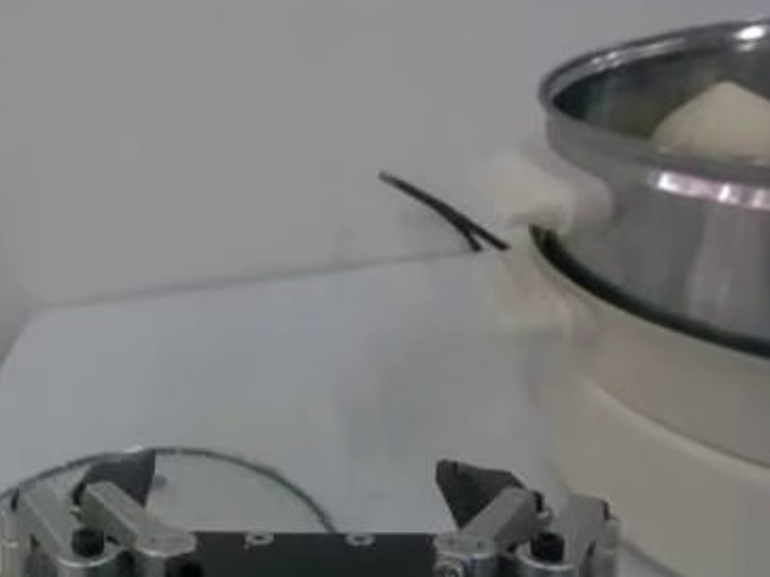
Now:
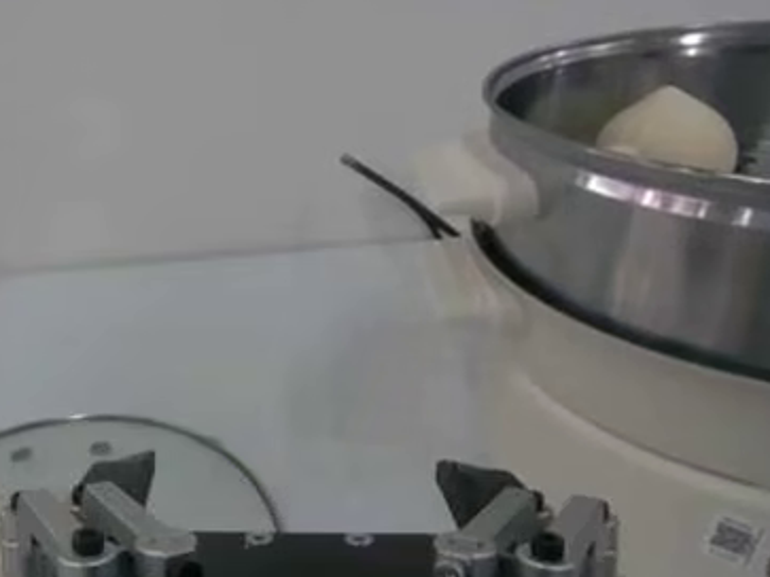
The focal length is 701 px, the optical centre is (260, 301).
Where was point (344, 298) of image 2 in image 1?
[391, 317]
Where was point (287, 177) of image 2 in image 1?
[324, 198]
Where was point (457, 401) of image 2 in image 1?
[518, 418]
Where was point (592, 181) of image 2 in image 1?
[663, 180]
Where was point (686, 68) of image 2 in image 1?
[744, 63]
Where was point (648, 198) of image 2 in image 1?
[724, 194]
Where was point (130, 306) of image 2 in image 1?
[174, 336]
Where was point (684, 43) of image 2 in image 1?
[741, 37]
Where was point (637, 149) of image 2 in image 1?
[696, 146]
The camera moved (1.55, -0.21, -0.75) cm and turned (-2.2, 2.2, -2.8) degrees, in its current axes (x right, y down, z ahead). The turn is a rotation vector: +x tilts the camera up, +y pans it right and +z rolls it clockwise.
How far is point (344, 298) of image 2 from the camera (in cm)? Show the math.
Same point in image 1: (391, 317)
Lens distortion: small
Corrected for the turn = (391, 317) rotated by (2.2, -2.2, 2.8) degrees = (363, 296)
Disparity in x = 363 - 344 = 19 px
Pixels from centre = 363 - 260 = 103 px
Depth = (focal length × move right - pixels from centre × move ahead) / disparity = (701 × 1.55 - 103 × (-0.75)) / 19 = (1086.55 - (-77.25)) / 19 = 1163.8 / 19 = 61.3 cm
